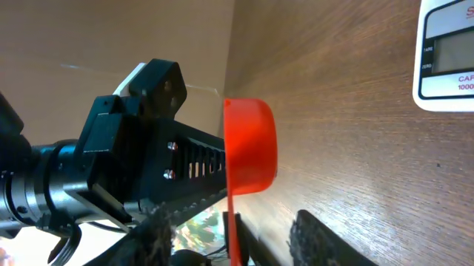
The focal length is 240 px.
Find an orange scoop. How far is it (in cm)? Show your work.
Location: (249, 122)
Edges: (227, 182), (273, 180)
Size in pixels = √((273 − 227)² + (182 − 180)²) = 46 px
True size ≈ 2.5 cm
Depth = focal length × true size / size in pixels = 240 × 2.5 / 46 = 13.0 cm
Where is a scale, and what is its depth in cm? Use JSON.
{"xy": [443, 76], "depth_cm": 14.5}
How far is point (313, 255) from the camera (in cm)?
7.2
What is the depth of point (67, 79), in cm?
75.2
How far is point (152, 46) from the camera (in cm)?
81.4
